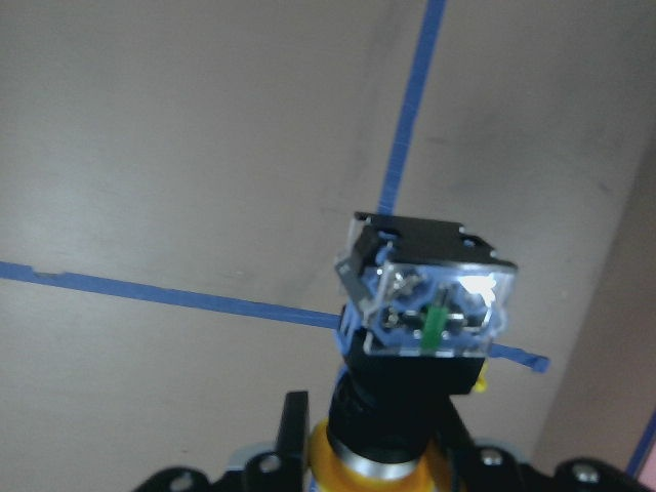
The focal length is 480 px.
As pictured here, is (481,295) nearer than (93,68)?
Yes

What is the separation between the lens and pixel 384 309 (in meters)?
0.106

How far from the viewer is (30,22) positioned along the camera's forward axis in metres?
0.229

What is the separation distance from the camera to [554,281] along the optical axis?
11.93 inches

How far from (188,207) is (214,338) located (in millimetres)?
83

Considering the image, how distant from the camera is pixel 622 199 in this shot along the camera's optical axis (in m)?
0.291

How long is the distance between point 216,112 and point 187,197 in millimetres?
49

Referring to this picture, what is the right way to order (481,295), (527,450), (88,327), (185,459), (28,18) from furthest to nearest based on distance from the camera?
(527,450) > (185,459) > (88,327) > (28,18) > (481,295)

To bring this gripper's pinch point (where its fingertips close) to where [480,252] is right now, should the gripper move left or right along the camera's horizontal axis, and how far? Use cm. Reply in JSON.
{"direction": "right", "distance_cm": 2.4}

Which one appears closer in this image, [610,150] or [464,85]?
[464,85]

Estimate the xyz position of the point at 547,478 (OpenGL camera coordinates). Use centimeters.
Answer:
(5.2, -5.5, -11.2)

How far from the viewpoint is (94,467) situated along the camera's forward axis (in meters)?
0.310

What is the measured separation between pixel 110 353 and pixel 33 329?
0.045 meters

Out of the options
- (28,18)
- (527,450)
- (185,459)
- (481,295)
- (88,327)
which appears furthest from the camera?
(527,450)

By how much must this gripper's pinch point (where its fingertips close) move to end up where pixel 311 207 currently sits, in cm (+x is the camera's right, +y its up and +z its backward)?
(-2.3, 8.1, -11.1)

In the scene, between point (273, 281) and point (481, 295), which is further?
point (273, 281)

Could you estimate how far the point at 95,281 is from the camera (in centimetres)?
27.2

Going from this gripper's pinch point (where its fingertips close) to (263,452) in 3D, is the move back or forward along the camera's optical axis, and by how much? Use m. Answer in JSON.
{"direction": "back", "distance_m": 0.045}

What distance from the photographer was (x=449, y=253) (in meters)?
0.110

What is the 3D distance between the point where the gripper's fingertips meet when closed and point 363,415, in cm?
4.1

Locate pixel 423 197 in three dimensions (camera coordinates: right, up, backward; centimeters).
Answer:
(5.5, 2.9, -27.7)

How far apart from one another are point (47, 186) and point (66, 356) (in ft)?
0.337

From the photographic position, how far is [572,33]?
25.7 centimetres

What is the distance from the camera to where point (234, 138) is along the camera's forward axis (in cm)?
25.6

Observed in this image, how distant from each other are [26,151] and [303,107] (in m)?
0.147

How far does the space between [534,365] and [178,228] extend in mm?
247

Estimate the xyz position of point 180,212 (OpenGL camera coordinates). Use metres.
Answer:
(-0.082, 0.020, -0.265)
